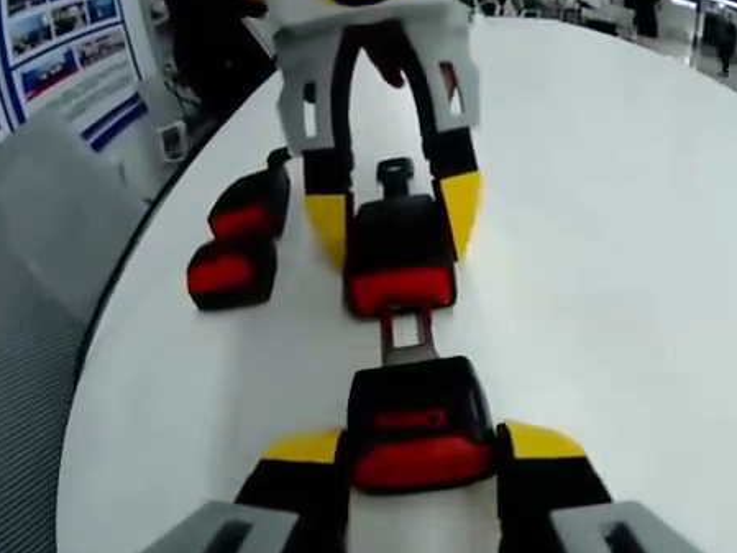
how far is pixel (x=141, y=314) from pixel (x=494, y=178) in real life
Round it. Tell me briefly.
It comes to 28 cm.

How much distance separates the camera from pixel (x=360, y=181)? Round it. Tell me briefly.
The depth is 26 cm.

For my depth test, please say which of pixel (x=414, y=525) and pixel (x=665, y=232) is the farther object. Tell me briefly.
Probably pixel (x=665, y=232).

